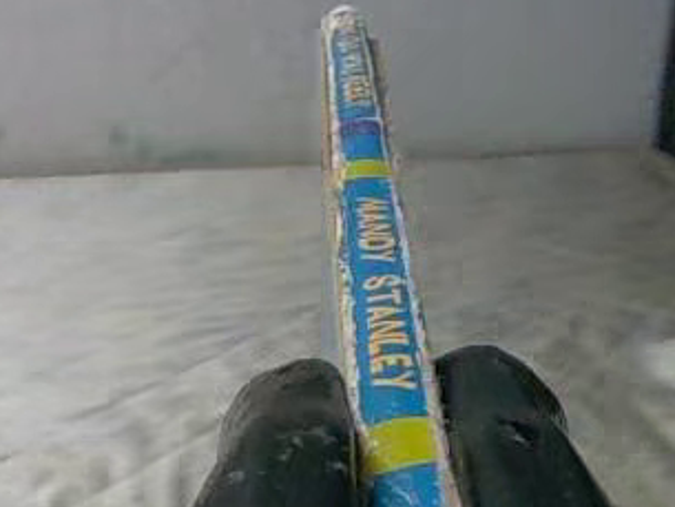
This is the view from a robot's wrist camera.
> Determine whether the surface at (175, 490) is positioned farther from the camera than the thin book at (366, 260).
yes
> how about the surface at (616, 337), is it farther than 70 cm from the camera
yes
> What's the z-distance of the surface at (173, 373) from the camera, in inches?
about 33.5 in
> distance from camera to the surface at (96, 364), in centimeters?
about 87.1 cm
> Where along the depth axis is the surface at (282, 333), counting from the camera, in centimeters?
about 91.8 cm
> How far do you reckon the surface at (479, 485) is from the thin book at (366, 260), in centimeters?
about 4.8 cm
